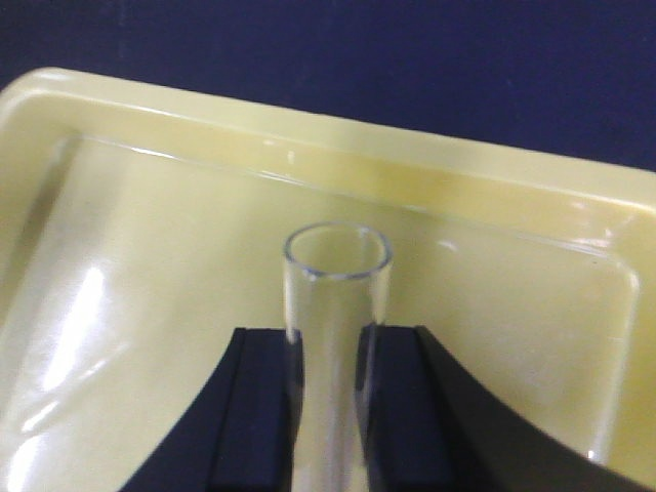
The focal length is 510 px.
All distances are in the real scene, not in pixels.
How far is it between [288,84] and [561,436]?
19.3 centimetres

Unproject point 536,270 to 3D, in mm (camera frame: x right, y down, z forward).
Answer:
(82, 16, 201)

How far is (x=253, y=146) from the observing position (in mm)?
226

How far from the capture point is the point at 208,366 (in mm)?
230

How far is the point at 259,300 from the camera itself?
231 mm

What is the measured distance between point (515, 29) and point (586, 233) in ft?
0.34

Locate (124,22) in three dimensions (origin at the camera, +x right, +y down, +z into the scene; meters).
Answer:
(-0.117, -0.120, 0.293)

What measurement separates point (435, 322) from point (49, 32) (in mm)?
281

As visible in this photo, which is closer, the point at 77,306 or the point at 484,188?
the point at 484,188

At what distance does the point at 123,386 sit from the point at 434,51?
214mm

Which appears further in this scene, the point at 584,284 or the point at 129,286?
the point at 129,286

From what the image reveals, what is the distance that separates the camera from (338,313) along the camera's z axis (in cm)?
10.5

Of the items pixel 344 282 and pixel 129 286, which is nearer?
pixel 344 282

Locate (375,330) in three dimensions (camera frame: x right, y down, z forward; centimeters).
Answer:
(1.0, 2.1, 10.6)

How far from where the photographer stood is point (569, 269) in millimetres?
197

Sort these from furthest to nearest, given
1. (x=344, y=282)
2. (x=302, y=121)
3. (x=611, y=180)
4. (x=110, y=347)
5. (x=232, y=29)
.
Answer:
(x=232, y=29), (x=110, y=347), (x=302, y=121), (x=611, y=180), (x=344, y=282)

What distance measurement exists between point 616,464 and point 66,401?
0.771 feet

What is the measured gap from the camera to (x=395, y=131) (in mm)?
201

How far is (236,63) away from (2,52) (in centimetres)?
16.1

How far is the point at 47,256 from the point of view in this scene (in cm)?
26.7

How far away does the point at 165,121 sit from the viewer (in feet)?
0.78

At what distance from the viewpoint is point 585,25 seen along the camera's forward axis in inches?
8.81

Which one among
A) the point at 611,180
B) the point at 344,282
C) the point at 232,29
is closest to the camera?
the point at 344,282
